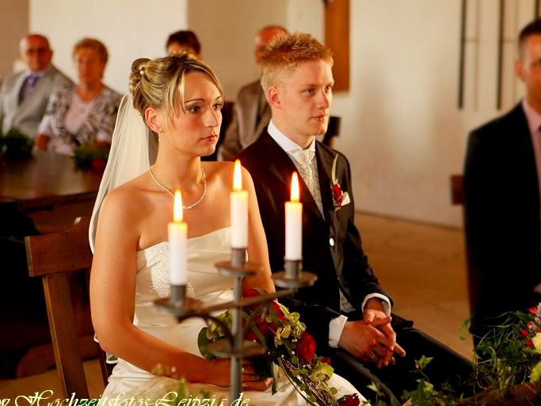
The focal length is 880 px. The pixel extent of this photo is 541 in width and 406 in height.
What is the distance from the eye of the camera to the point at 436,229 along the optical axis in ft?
26.2

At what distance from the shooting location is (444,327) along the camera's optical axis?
5.01 meters

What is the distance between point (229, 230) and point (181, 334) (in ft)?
1.06

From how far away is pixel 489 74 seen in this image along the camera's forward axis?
7.61 metres

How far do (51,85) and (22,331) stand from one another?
3275 millimetres

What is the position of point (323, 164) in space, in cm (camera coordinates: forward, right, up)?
(298, 18, 13)

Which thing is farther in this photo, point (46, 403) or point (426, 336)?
point (46, 403)

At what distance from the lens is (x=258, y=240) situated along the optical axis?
2506 mm

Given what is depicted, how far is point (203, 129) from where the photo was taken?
7.75ft

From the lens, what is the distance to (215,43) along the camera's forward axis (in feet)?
28.0

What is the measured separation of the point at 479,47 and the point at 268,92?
5170mm

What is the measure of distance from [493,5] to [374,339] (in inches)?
214

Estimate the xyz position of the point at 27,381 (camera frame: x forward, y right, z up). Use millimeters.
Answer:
(4262, -1168, -854)

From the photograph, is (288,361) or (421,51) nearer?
(288,361)

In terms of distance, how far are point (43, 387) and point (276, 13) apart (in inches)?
223

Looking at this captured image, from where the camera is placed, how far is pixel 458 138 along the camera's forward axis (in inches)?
310

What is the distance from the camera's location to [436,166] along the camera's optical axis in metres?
8.12

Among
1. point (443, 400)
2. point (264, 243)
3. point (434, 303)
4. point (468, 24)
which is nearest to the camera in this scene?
point (443, 400)

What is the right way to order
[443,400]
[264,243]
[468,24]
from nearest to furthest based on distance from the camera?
[443,400] → [264,243] → [468,24]

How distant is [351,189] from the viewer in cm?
313

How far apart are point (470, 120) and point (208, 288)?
5.70 m

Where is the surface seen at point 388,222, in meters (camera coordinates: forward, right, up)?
(8.28, 1.11, -0.18)

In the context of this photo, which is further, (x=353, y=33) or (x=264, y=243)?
(x=353, y=33)
